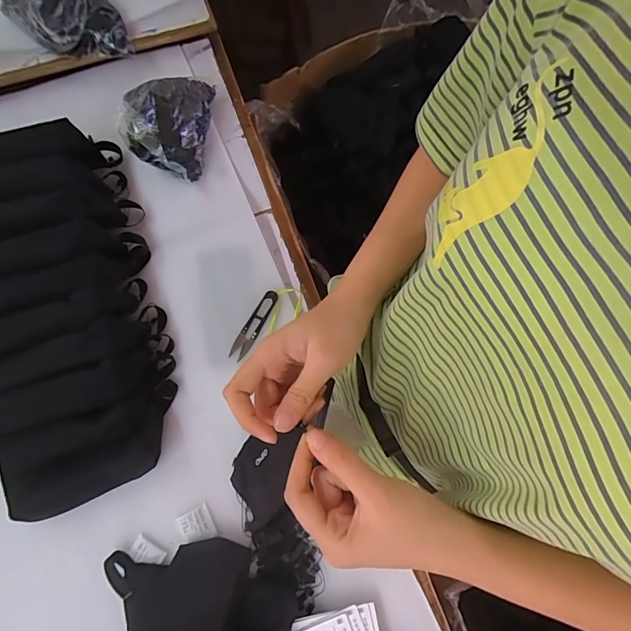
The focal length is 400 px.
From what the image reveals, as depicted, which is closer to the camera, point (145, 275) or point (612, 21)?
point (612, 21)

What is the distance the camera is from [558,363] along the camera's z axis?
0.187 meters

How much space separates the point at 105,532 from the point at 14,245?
0.361 metres

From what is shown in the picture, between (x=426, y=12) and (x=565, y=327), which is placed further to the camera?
(x=426, y=12)

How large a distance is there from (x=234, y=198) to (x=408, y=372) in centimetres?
40.9

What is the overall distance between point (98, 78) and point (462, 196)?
2.152ft

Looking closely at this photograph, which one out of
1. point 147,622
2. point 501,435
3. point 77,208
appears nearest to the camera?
point 501,435

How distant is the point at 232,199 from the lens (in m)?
0.594

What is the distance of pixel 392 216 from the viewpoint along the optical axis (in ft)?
1.160

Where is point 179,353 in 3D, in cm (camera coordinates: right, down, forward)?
(-18.1, 5.0, 53.1)

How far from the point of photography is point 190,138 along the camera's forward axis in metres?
0.570

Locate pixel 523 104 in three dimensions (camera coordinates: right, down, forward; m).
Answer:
(0.104, -0.106, 0.203)

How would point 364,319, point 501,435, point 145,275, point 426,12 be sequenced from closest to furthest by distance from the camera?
1. point 501,435
2. point 364,319
3. point 145,275
4. point 426,12

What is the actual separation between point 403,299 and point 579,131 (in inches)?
5.08

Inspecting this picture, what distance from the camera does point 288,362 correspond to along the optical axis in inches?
11.37

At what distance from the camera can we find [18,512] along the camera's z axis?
442mm

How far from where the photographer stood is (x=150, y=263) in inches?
22.01

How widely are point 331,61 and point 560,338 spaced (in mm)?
930

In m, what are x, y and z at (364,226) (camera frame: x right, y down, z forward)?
(0.115, -0.211, 0.954)

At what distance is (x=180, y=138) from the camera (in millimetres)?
557

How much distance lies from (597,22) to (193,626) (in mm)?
582

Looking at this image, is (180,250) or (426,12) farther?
(426,12)

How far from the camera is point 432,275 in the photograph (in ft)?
0.786
